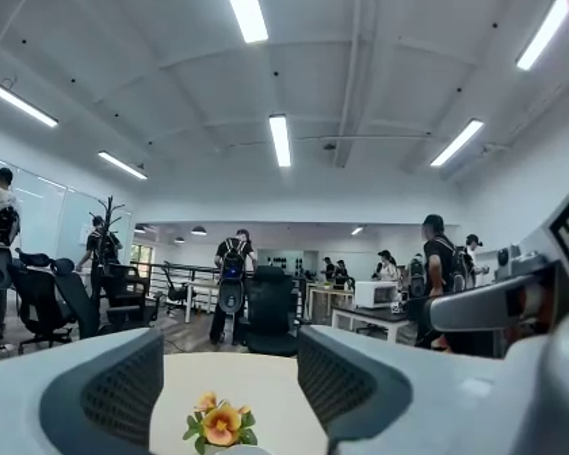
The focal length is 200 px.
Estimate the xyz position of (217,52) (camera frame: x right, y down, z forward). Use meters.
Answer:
(-0.721, -2.228, 2.022)

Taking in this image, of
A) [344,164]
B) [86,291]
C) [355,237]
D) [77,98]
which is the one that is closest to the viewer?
[86,291]

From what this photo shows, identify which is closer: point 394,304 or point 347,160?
point 394,304

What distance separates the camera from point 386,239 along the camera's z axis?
17.291ft

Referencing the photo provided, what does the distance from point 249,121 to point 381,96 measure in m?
2.16

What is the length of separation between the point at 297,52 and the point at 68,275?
3415mm

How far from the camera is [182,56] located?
1991 millimetres

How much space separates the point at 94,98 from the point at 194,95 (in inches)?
71.12

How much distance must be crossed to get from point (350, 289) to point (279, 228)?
2.25 m

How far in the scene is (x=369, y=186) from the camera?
14.551ft

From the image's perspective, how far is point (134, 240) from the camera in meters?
4.59

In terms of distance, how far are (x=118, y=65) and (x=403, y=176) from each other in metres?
5.65

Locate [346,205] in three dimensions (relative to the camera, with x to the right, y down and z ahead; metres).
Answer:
(1.308, -0.470, 4.380)

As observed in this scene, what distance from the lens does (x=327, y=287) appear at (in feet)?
15.38

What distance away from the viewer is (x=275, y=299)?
2.05 metres

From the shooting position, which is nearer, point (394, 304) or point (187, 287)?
point (394, 304)

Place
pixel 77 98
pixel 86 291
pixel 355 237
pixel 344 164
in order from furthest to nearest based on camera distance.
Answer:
pixel 355 237 > pixel 344 164 > pixel 77 98 > pixel 86 291

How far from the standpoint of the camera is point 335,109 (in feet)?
10.16

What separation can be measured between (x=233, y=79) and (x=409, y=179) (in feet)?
13.52

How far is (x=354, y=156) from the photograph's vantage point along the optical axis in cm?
428.0

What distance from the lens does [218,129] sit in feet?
11.66

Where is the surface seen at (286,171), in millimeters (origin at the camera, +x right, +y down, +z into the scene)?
(68, -1270, 4595)

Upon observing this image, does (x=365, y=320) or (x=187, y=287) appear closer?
(x=365, y=320)
